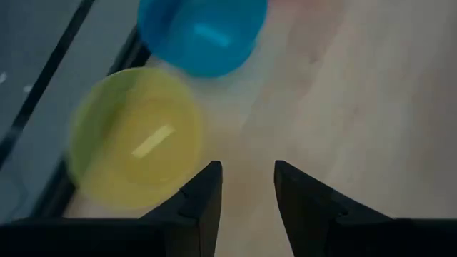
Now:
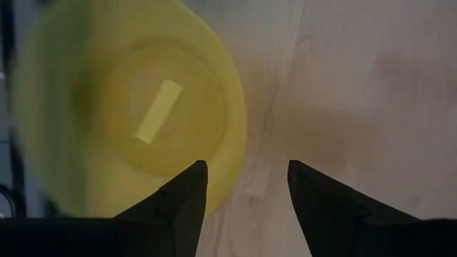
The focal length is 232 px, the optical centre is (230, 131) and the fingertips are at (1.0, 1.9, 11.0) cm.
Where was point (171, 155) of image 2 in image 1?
[150, 169]
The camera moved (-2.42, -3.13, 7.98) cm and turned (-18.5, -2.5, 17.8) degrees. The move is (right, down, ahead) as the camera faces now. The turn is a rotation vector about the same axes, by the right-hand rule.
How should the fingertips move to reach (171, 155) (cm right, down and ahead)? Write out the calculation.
In image 1: (150, 169)
Lens distortion: small
Without the rotation = (150, 169) rotated by (18.5, 2.5, -17.8) degrees = (166, 115)
Parallax in y = 115 - 155 = -40 px
Pixels from centre = 115 - 131 = -16 px
Depth = (focal length * move down - pixels from centre * move ahead) / parallax = (232 * (-3.13) - (-16) * 7.98) / (-40) = (-726.16 - (-127.68)) / (-40) = -598.48 / (-40) = 15.0 cm
Right of the camera = (x - centre x) * depth / focal length = (171 - 230) * 15.0 / 232 = -3.8 cm
Down from the camera = (y - centre y) * depth / focal length = (155 - 131) * 15.0 / 232 = 1.6 cm
Offset = (right, down, depth) - fingertips = (-3.8, 1.6, 15.0) - (1.0, 1.9, 11.0) = (-4.8, -0.3, 4.0) cm
Between the fingers? no
